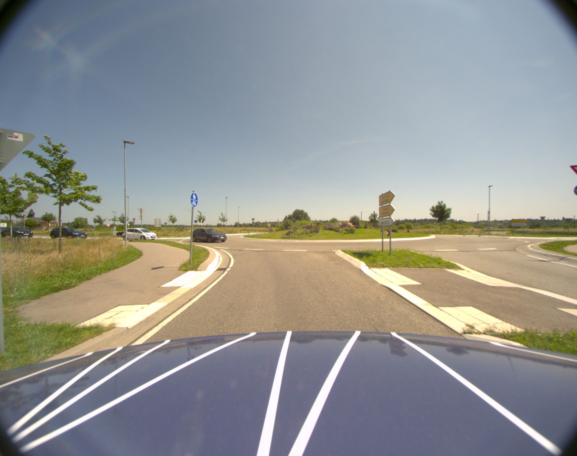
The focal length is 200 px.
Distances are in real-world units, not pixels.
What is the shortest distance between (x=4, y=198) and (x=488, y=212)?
2299 inches

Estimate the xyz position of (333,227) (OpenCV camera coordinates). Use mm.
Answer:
(5530, -367, 25569)

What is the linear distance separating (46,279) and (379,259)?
11092 millimetres

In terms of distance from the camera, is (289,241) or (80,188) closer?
(80,188)

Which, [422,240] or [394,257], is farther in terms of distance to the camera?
[422,240]

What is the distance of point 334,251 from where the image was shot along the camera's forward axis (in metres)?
12.6

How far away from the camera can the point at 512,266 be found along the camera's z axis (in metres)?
7.59

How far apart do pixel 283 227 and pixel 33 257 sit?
26.1 m

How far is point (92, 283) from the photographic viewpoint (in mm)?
6384

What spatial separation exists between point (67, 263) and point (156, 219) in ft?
261

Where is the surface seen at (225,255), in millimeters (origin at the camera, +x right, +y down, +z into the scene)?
(-3716, 1464, 11661)

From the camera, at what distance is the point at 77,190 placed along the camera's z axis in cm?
1071

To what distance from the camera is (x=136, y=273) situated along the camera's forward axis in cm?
759

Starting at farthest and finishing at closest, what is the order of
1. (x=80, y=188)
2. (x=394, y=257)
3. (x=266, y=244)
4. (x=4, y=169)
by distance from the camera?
(x=266, y=244) → (x=80, y=188) → (x=394, y=257) → (x=4, y=169)

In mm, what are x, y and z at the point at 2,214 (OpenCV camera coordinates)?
(-25473, -1386, 17977)

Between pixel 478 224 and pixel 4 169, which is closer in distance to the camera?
pixel 4 169

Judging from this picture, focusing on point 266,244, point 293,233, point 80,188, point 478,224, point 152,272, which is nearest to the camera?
point 152,272

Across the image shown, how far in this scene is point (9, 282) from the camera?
5012 mm

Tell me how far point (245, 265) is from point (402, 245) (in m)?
12.9

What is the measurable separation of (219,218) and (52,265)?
53.6m

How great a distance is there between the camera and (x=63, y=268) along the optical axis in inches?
279

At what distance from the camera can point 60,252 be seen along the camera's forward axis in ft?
37.8

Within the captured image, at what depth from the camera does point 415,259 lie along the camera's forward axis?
27.1 ft
